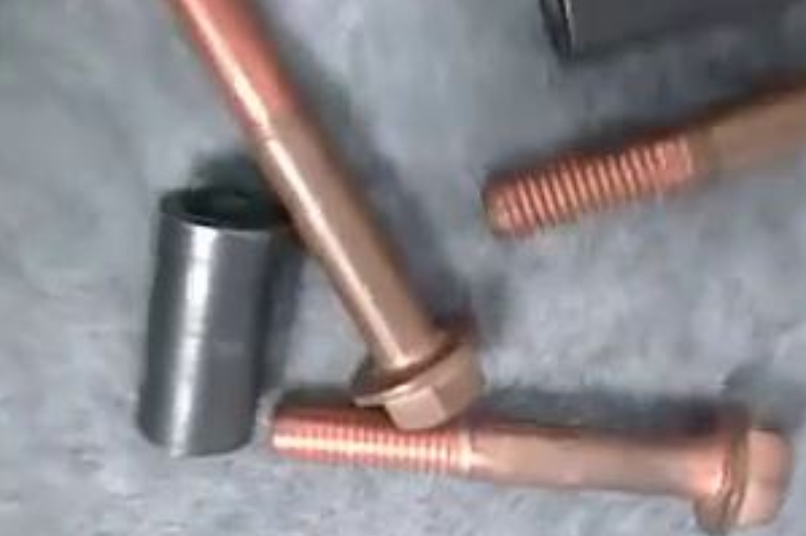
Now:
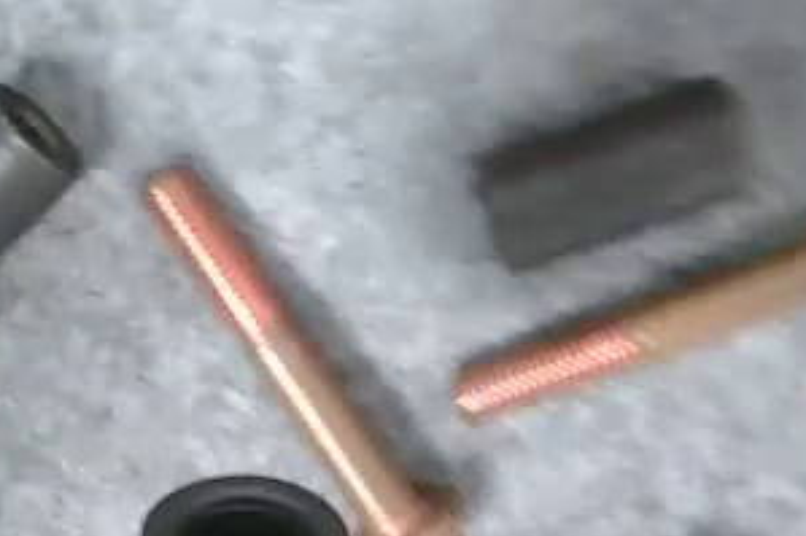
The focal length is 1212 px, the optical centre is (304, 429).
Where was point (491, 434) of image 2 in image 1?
[520, 255]
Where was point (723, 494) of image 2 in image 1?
[768, 335]
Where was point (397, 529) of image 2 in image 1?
[410, 362]
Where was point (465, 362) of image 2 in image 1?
[496, 170]
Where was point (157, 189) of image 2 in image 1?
out of view
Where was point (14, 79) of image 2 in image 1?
out of view
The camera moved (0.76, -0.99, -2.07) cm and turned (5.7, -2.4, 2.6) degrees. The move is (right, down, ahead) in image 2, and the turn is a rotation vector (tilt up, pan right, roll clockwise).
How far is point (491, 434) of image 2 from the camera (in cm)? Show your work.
Same point in image 1: (520, 255)
Lens distortion: small
Corrected for the turn = (520, 255) rotated by (-5.7, 2.4, -2.6) degrees = (565, 365)
Disparity in x = 565 - 491 = 74 px
Pixels from centre = 565 - 304 = 261 px
Depth = (focal length * move right - pixels from centre * move ahead) / disparity = (1212 * 0.76 - 261 * (-2.07)) / 74 = (921.12 - (-540.27)) / 74 = 1461.39 / 74 = 19.7 cm
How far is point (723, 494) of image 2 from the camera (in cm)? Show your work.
Same point in image 1: (768, 335)
Lens distortion: small
Corrected for the turn = (768, 335) rotated by (-5.7, 2.4, -2.6) degrees = (823, 433)
Disparity in x = 823 - 723 = 100 px
Pixels from centre = 823 - 304 = 519 px
Depth = (focal length * move right - pixels from centre * move ahead) / disparity = (1212 * 0.76 - 519 * (-2.07)) / 100 = (921.12 - (-1074.33)) / 100 = 1995.45 / 100 = 20.0 cm
